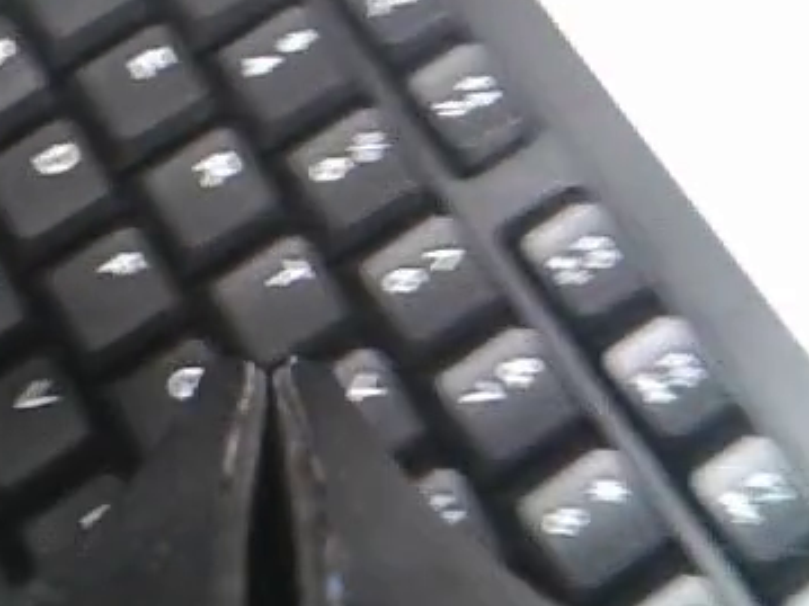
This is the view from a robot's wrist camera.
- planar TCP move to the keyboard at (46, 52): 3.1 cm left, 3.5 cm up
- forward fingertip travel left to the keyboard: 6.0 cm
